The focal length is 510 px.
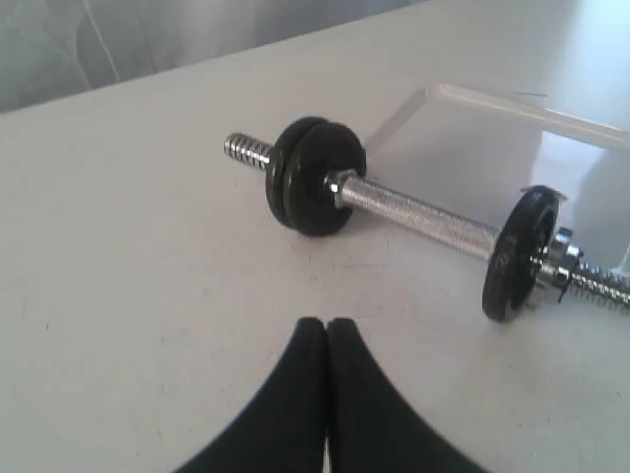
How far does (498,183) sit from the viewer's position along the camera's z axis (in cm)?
46.7

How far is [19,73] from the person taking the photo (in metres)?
0.60

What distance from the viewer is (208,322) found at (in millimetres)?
368

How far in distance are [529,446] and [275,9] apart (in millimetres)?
622

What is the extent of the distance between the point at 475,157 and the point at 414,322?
0.21 m

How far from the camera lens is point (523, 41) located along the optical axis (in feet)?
2.27

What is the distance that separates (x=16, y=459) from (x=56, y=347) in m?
0.08

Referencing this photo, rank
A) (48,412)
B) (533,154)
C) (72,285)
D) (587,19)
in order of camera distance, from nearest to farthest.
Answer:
(48,412) → (72,285) → (533,154) → (587,19)

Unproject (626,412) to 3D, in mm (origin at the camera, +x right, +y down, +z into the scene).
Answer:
(180, 102, 304)

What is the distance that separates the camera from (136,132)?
0.56 meters

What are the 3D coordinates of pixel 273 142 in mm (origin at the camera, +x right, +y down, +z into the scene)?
(-44, -99, 536)

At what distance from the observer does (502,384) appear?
1.061 ft

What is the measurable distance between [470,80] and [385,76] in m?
0.10

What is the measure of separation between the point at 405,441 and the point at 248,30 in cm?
71.3

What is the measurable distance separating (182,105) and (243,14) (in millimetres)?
177

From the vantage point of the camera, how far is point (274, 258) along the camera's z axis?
0.41m

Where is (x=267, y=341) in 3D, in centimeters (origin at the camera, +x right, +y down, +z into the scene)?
(-3.2, 7.1, 35.5)

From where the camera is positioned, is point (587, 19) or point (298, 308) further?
point (587, 19)

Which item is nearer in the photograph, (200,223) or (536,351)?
(536,351)

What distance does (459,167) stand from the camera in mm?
487

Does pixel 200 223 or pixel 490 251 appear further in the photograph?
pixel 200 223

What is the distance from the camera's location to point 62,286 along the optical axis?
0.40 meters

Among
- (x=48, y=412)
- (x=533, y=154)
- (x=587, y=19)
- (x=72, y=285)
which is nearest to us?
(x=48, y=412)
